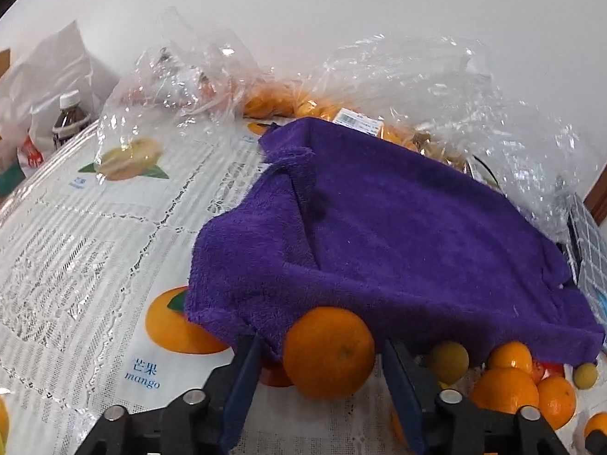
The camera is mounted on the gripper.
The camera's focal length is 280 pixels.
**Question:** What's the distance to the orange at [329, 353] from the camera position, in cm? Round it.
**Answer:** around 11 centimeters

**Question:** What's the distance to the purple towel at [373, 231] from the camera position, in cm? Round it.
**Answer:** around 21 centimeters

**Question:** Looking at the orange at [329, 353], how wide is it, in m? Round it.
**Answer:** around 0.04 meters

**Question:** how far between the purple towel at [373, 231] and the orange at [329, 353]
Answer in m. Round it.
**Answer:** around 0.13 meters

